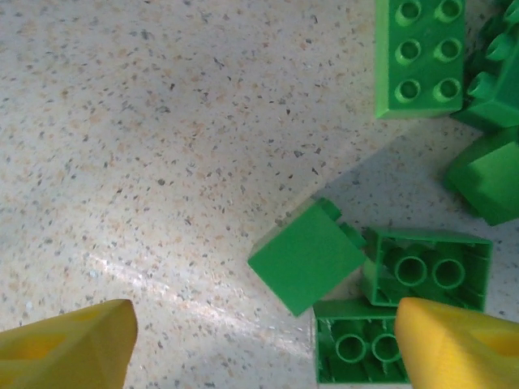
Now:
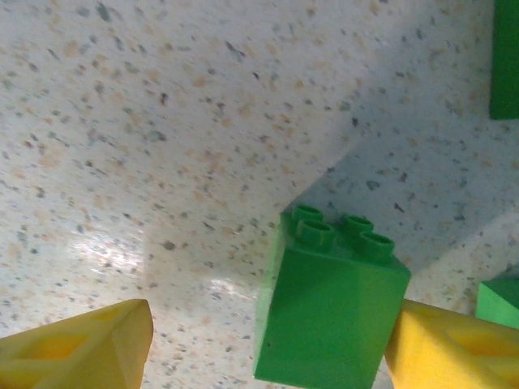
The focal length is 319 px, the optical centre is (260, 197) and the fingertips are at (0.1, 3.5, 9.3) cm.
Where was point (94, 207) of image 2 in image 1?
[117, 150]
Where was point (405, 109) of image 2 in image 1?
[320, 106]
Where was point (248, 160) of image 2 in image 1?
[219, 129]
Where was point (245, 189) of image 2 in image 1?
[215, 148]
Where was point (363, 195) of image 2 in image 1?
[291, 160]
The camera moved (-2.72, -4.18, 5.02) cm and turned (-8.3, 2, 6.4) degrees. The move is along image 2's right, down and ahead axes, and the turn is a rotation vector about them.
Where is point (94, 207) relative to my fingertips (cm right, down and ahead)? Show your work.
Same point in image 1: (117, 150)
Lens distortion: small
Corrected for the turn = (117, 150) rotated by (8.3, -2, -6.4) degrees = (92, 118)
Disparity in y = 118 - 207 = -89 px
Pixels from centre = 118 - 197 = -79 px
Depth = (focal length * move down - pixels from centre * move ahead) / disparity = (319 * (-4.18) - (-79) * 5.02) / (-89) = (-1333.42 - (-396.58)) / (-89) = -936.84 / (-89) = 10.5 cm
Right of the camera = (x - centre x) * depth / focal length = (94 - 260) * 10.5 / 319 = -5.5 cm
Down from the camera = (y - centre y) * depth / focal length = (207 - 197) * 10.5 / 319 = 0.3 cm
From the fingertips = (right, down, depth) - fingertips = (-5.5, 0.3, 10.5) - (0.1, 3.5, 9.3) = (-5.6, -3.2, 1.2) cm
If I closed now, would that point be between the fingertips? no
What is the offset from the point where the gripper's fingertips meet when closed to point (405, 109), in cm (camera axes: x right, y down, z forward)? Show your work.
Same point in image 1: (320, 106)
Lens distortion: small
Corrected for the turn = (320, 106) rotated by (8.3, -2, -6.4) degrees = (298, 48)
Disparity in x = 298 - 405 = -107 px
Pixels from centre = 298 - 260 = 38 px
Depth = (focal length * move right - pixels from centre * move ahead) / disparity = (319 * (-2.72) - 38 * 5.02) / (-107) = (-867.68 - 190.76) / (-107) = -1058.44 / (-107) = 9.9 cm
Right of the camera = (x - centre x) * depth / focal length = (405 - 260) * 9.9 / 319 = 4.5 cm
Down from the camera = (y - centre y) * depth / focal length = (109 - 197) * 9.9 / 319 = -2.7 cm
From the fingertips = (right, down, depth) - fingertips = (4.5, -2.7, 9.9) - (0.1, 3.5, 9.3) = (4.4, -6.2, 0.6) cm
If I closed now, would that point be between the fingertips? no
